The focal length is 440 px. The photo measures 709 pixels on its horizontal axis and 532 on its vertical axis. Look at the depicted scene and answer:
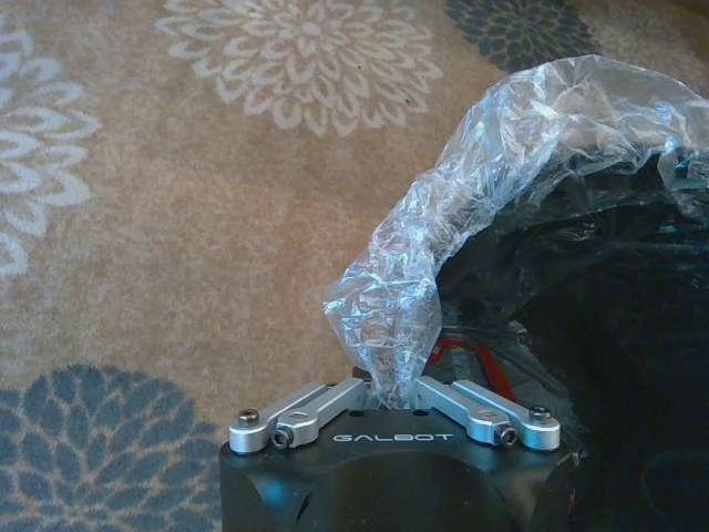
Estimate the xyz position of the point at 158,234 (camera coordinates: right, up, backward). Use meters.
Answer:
(-0.221, 0.042, -0.488)

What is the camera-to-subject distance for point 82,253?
0.46 m

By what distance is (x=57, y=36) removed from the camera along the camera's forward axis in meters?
0.56

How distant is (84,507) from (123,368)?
0.12 metres

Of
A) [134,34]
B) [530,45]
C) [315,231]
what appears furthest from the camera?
[530,45]

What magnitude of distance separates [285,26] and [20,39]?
13.97 inches

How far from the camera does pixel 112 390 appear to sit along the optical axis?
41.1cm

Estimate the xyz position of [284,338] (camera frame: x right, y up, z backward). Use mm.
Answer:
(-79, -73, -481)

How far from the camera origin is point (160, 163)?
526 millimetres

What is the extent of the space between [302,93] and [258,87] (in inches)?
2.51

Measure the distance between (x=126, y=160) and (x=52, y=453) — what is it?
32.3cm

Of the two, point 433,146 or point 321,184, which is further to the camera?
point 433,146

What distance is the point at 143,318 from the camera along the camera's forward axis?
0.45 m

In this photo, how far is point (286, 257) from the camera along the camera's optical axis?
0.52 meters

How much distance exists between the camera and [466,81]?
0.76m

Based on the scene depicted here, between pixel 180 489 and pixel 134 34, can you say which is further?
pixel 134 34

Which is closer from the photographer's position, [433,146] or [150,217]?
[150,217]

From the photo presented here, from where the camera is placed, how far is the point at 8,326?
0.41 meters

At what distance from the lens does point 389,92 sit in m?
0.69

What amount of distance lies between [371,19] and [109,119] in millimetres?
475

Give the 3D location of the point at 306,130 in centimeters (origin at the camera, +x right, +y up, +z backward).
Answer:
(-7.0, 19.9, -61.2)

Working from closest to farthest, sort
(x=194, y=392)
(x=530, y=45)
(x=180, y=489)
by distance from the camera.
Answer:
1. (x=180, y=489)
2. (x=194, y=392)
3. (x=530, y=45)

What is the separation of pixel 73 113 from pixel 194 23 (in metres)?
0.23
